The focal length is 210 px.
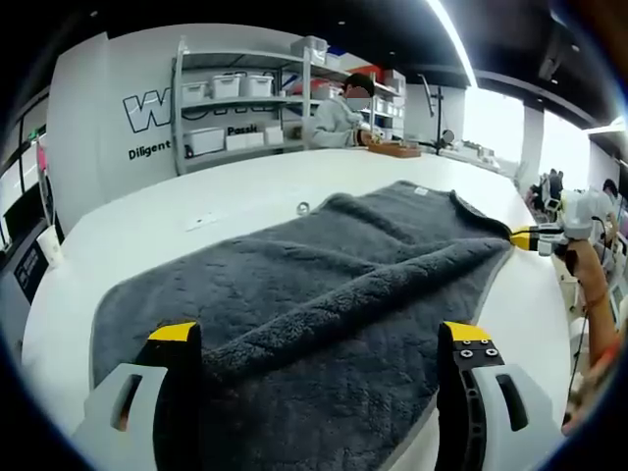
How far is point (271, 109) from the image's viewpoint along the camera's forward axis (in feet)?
8.259

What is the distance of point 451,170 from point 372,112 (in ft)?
9.366

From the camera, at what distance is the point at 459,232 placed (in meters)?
0.293

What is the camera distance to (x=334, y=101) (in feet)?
4.314

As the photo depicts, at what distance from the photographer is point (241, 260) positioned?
230mm

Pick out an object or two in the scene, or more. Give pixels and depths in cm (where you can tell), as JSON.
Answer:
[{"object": "white table", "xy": [227, 201], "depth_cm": 42.0}, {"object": "dark grey fluffy towel", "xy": [324, 286], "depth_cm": 19.6}, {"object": "small metal ring", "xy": [302, 208]}]

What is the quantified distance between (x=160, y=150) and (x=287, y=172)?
2134 millimetres

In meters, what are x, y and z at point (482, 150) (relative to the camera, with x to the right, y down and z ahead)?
(2.673, -1.372, 2.392)

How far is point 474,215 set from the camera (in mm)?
328

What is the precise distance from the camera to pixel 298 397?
0.102 metres

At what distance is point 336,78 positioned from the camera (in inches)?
108.73

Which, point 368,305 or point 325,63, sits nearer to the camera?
point 368,305

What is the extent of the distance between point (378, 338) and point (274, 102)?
2976 millimetres

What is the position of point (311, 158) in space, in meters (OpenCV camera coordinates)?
(-0.030, -0.352, 0.916)

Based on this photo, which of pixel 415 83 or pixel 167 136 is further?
pixel 415 83

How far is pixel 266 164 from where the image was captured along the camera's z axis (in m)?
0.801

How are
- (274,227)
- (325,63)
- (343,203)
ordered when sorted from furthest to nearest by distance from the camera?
(325,63) → (343,203) → (274,227)

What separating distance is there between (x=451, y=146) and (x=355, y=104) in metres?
2.652
